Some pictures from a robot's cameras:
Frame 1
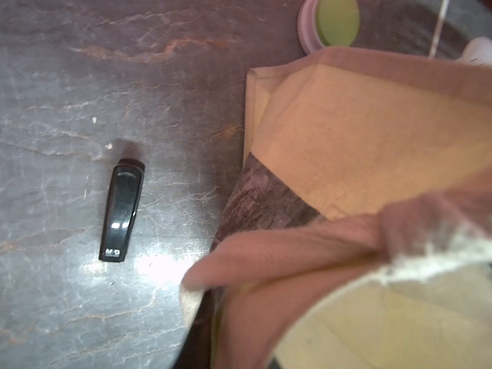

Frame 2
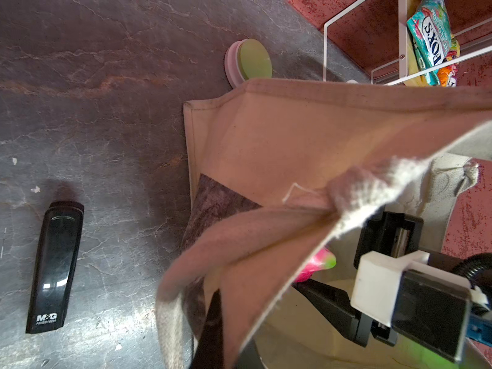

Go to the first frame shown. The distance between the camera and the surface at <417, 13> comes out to 0.395m.
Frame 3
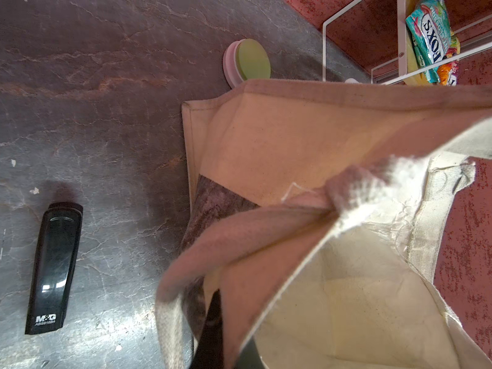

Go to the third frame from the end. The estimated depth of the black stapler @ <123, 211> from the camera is 0.202m.
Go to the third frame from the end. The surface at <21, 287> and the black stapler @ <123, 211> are 0.140m apart.
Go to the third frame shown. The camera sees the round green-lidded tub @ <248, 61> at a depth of 0.331m.
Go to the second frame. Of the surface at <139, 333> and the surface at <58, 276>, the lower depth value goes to the surface at <58, 276>.
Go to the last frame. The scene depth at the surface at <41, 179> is 0.184m.
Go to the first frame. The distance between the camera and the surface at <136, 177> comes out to 0.202m.
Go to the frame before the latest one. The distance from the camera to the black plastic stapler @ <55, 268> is 0.163m.
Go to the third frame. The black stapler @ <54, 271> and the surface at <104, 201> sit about 0.077m from each other.
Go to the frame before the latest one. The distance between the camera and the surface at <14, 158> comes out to 0.171m.
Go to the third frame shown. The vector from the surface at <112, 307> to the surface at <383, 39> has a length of 0.821m.
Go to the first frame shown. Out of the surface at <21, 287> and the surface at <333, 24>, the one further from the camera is the surface at <333, 24>.
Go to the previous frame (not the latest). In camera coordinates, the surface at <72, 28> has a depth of 0.203m.
